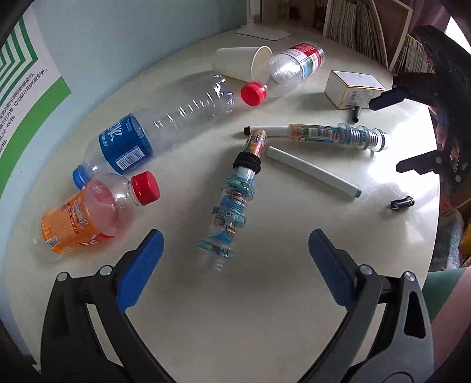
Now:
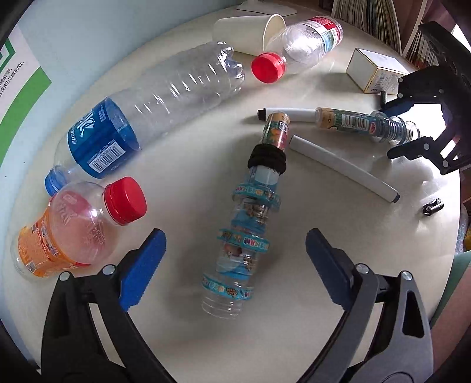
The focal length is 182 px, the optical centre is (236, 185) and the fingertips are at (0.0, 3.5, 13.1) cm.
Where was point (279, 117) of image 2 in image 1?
[257, 133]
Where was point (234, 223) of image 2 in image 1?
[220, 204]
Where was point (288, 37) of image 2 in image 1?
[273, 66]
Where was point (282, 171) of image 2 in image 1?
[257, 171]
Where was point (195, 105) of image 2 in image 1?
[197, 124]
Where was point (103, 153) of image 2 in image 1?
[128, 155]
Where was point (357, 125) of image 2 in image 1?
[322, 136]
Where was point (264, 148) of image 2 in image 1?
[243, 154]
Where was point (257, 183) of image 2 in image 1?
[237, 177]
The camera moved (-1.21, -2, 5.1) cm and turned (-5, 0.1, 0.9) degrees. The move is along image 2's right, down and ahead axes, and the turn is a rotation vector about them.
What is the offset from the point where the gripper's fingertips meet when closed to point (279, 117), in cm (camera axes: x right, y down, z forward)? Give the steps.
Match in image 1: (257, 133)
Lens distortion: small
Corrected for the turn = (257, 133) rotated by (5, -0.1, -0.9) degrees = (256, 115)
Shift in x = 256 - 279 = -23 px
Pixels from centre = 256 - 236 = 20 px
Depth = (focal length * move right - pixels from centre * move ahead) / shift = (182 * (-1.21) - 20 * 5.1) / (-23) = (-220.22 - 102) / (-23) = -322.22 / (-23) = 14.0 cm
Right of the camera: about 3.6 cm
Down from the camera: about -5.6 cm
Offset = (right, down, depth) - fingertips = (3.6, -5.6, 14.0) - (0.0, 3.5, 13.1) = (3.6, -9.1, 0.9) cm
Between the fingers? no
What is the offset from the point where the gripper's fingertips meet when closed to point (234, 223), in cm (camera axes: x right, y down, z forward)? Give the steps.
Match in image 1: (220, 204)
Lens distortion: small
Corrected for the turn = (220, 204) rotated by (5, -0.1, -0.9) degrees = (220, 188)
Shift in y = 188 - 223 = -35 px
Pixels from centre = 188 - 185 = 3 px
Depth = (focal length * move down - pixels from centre * move ahead) / shift = (182 * (-2) - 3 * 5.1) / (-35) = (-364 - 15.3) / (-35) = -379.3 / (-35) = 10.8 cm
Right of the camera = (x - centre x) * depth / focal length = (234 - 236) * 10.8 / 182 = -0.1 cm
Down from the camera = (y - centre y) * depth / focal length = (223 - 185) * 10.8 / 182 = 2.3 cm
Offset = (right, down, depth) - fingertips = (-0.1, 2.3, 10.8) - (0.0, 3.5, 13.1) = (-0.1, -1.2, -2.3) cm
Between the fingers? maybe
